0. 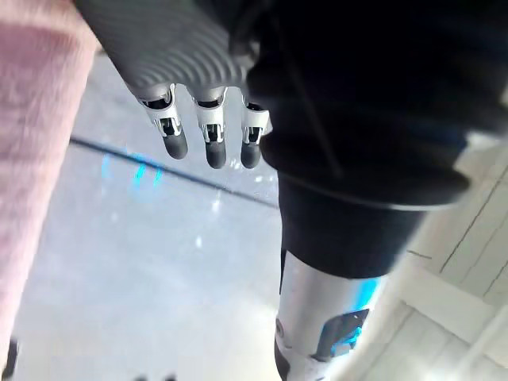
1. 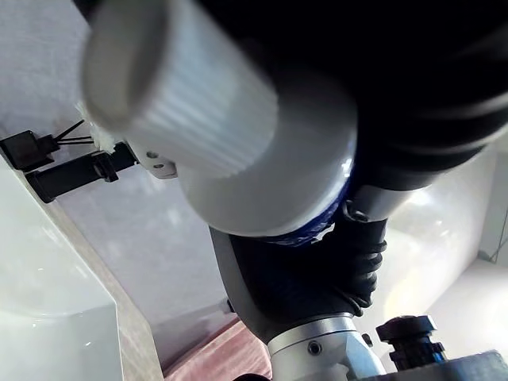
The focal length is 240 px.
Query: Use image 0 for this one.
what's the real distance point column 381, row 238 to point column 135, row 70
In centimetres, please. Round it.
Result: Around 9 cm.
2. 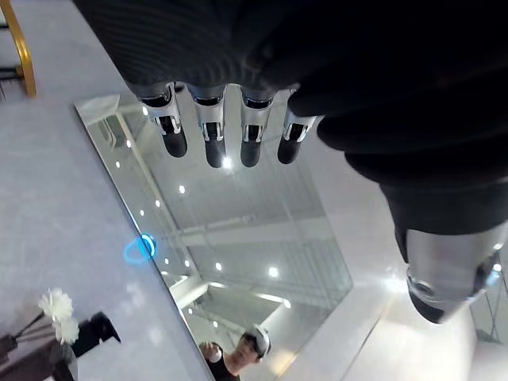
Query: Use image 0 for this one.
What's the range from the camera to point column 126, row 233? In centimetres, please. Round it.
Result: That's 18 cm.
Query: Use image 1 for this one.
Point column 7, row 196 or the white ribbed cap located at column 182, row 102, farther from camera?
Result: Point column 7, row 196 sits farther back.
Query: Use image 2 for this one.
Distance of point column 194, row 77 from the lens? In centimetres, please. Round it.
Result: It's about 8 cm away.
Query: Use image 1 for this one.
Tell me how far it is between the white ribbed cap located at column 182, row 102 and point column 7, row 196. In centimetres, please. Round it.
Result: It's about 44 cm.
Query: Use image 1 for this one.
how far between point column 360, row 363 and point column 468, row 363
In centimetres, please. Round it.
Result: Estimated: 4 cm.
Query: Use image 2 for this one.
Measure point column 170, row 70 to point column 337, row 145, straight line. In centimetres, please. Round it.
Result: It's about 6 cm.
